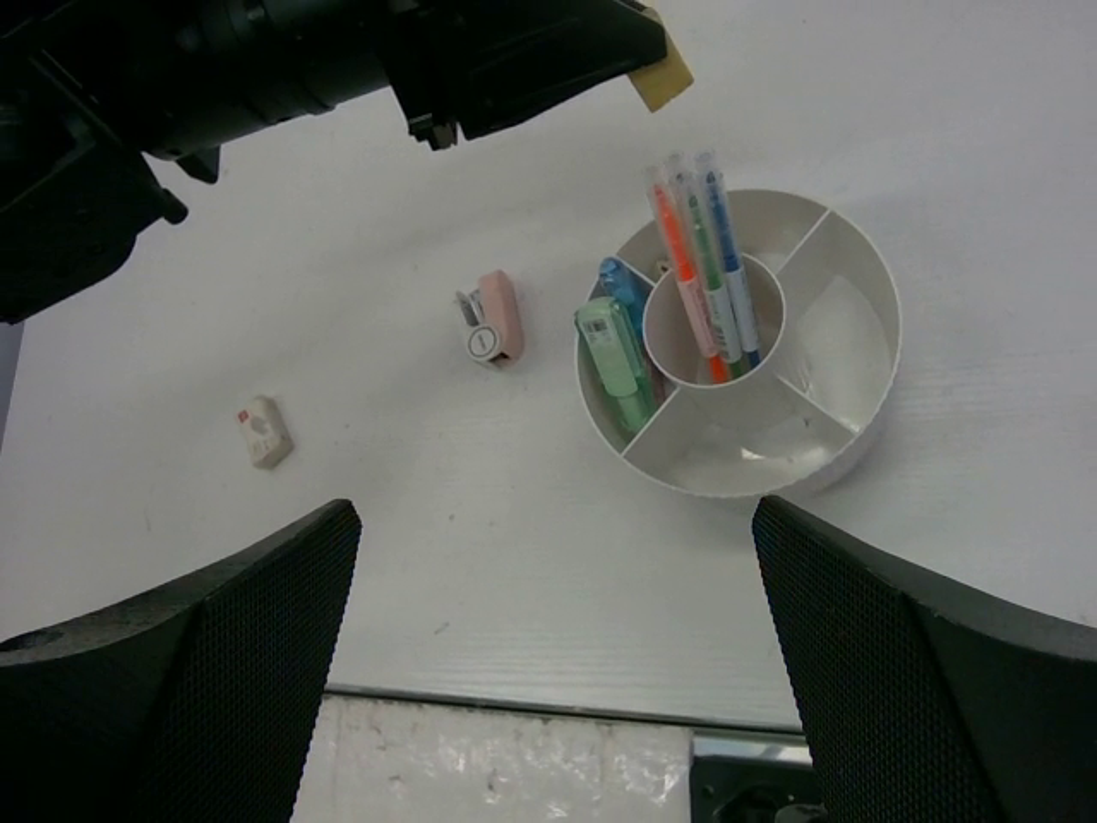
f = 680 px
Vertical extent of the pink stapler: 26 mm
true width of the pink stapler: 36 mm
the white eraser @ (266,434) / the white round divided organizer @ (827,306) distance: 428 mm
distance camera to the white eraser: 541 mm
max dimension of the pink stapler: 64 mm
